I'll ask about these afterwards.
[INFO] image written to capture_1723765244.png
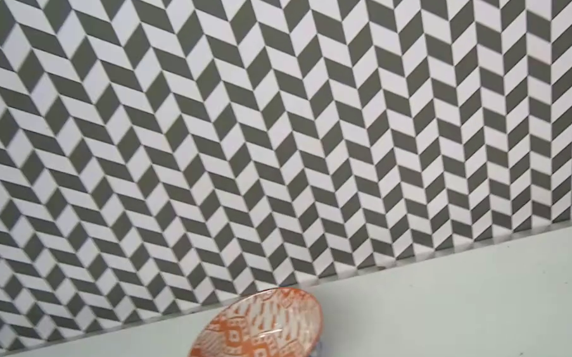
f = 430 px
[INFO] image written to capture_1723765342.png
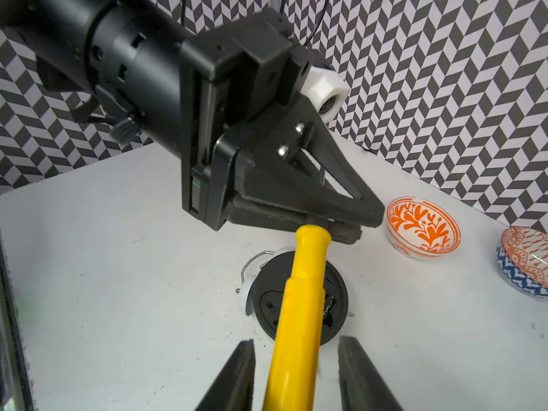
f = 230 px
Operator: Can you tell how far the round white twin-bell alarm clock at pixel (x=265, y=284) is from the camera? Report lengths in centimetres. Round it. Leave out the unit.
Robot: 28
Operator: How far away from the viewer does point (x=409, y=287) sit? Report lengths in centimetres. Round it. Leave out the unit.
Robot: 34
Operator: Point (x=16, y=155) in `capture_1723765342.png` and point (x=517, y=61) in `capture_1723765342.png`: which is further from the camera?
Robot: point (x=16, y=155) in `capture_1723765342.png`
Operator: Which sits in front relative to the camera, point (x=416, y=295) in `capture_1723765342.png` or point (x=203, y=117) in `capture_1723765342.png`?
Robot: point (x=203, y=117) in `capture_1723765342.png`
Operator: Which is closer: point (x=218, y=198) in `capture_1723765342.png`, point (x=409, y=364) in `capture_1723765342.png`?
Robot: point (x=218, y=198) in `capture_1723765342.png`
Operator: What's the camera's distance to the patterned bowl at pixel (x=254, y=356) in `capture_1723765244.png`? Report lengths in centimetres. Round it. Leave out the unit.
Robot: 42
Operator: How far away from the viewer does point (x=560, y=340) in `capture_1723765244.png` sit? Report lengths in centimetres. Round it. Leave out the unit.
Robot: 31
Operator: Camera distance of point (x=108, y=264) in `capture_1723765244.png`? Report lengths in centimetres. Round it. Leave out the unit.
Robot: 54
